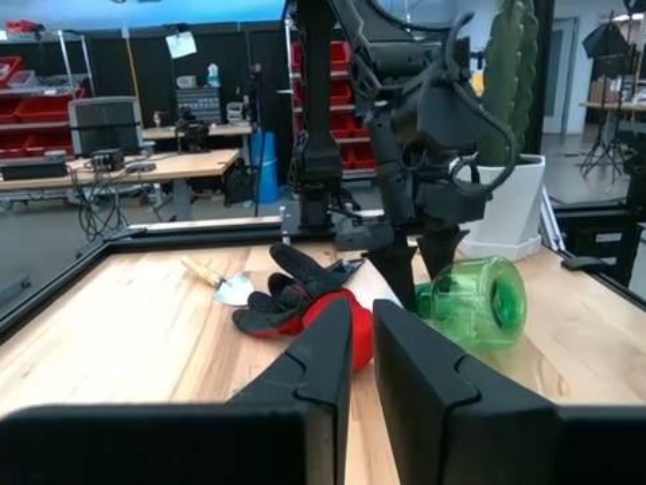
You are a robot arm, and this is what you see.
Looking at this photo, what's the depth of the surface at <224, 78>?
In this image, the depth of the surface at <224, 78> is roughly 476.8 cm.
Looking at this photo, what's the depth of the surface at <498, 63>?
In this image, the depth of the surface at <498, 63> is roughly 59.6 cm.
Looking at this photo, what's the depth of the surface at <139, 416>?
In this image, the depth of the surface at <139, 416> is roughly 3.6 cm.
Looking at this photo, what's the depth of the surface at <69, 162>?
In this image, the depth of the surface at <69, 162> is roughly 229.7 cm.
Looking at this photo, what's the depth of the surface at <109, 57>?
In this image, the depth of the surface at <109, 57> is roughly 464.6 cm.
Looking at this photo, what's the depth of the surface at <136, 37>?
In this image, the depth of the surface at <136, 37> is roughly 459.6 cm.
